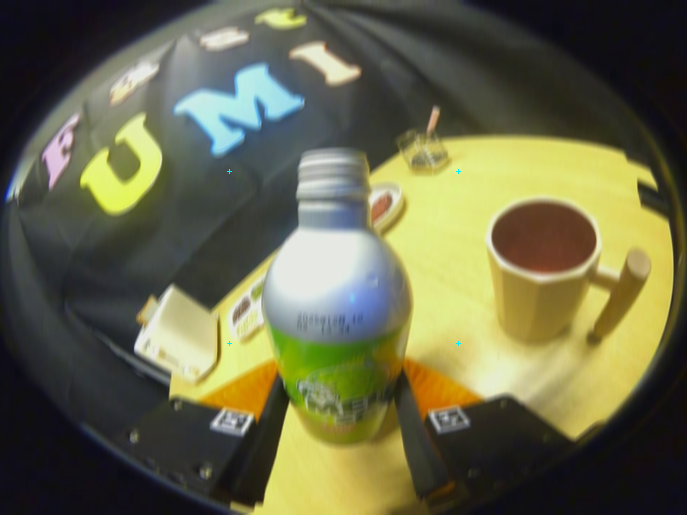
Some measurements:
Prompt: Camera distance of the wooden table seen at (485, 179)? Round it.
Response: about 38 cm

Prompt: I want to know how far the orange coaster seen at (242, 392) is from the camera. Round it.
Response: about 9 cm

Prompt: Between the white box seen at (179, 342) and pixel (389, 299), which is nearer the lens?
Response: pixel (389, 299)

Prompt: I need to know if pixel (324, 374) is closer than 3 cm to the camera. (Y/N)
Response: N

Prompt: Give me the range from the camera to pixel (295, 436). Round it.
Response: about 18 cm

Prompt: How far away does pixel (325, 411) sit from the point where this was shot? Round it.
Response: about 9 cm

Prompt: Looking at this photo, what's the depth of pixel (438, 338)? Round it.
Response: about 22 cm

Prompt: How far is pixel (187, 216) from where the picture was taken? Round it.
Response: about 56 cm

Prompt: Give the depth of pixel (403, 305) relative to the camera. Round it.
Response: about 9 cm

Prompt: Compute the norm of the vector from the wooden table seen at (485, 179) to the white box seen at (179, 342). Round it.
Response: about 68 cm

